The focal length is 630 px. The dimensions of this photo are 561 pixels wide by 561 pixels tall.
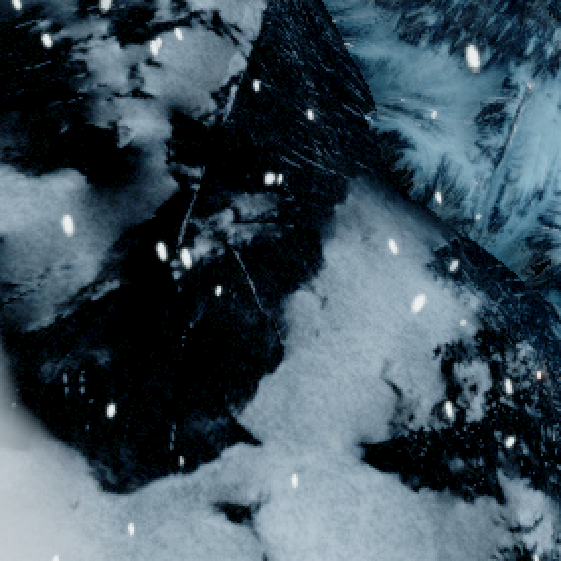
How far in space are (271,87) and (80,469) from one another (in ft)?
11.8

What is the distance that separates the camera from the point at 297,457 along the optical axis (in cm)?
512

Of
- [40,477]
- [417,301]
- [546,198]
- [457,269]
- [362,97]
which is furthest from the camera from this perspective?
[546,198]

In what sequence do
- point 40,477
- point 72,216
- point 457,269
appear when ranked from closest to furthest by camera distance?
point 40,477
point 72,216
point 457,269

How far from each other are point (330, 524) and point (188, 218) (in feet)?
8.49

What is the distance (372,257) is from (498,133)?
2.83m

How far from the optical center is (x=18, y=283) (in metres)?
5.10

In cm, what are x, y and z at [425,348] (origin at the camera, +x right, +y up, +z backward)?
(137, -62, -585)

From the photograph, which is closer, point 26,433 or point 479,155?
point 26,433

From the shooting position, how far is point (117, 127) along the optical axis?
5558 mm

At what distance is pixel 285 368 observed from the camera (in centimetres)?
534

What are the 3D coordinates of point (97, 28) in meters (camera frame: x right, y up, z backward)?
(-1.58, 2.29, -5.88)

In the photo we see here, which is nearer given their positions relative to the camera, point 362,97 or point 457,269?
point 457,269

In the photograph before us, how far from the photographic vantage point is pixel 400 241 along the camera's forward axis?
21.6ft

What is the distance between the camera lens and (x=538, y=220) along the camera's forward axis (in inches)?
307

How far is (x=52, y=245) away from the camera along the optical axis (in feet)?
17.0

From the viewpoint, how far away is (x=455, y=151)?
24.6 feet

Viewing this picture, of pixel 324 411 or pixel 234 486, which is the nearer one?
pixel 234 486

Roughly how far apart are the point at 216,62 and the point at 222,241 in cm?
176

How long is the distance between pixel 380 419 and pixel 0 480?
265 centimetres

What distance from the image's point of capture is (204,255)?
5264mm

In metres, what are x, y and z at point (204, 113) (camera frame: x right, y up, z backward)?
(-0.63, 1.50, -5.70)

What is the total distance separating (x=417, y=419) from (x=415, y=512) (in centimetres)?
71
